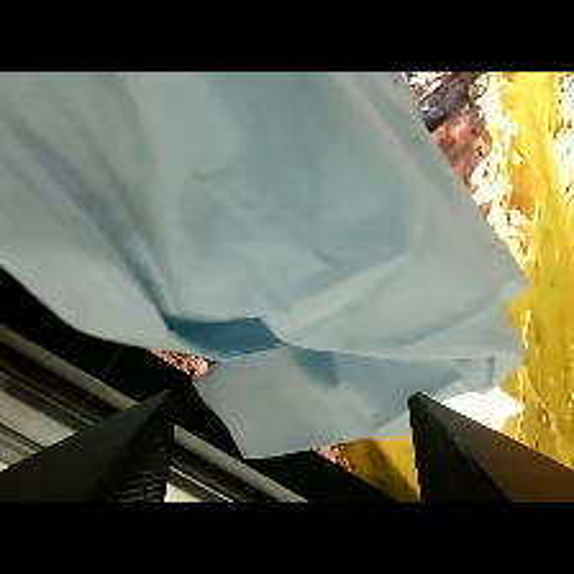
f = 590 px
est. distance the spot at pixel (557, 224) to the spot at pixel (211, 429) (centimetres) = 25.7
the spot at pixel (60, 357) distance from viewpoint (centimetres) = 40.6
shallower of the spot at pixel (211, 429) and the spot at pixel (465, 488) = spot at pixel (465, 488)
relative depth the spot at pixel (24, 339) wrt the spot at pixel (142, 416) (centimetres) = 25.4
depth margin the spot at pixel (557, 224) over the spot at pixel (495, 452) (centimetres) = 21.5
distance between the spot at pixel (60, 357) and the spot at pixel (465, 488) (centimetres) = 32.6
